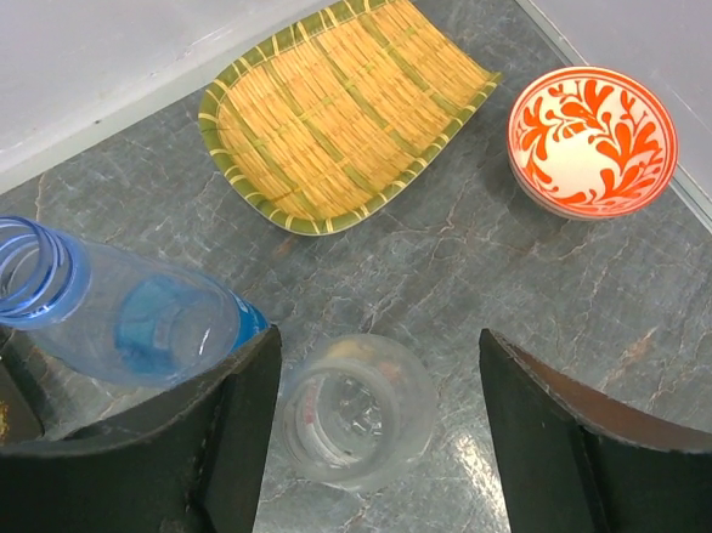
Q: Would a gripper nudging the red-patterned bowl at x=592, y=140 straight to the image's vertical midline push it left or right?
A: left
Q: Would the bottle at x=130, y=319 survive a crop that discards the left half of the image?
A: no
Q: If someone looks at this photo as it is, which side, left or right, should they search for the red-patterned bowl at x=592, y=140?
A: right
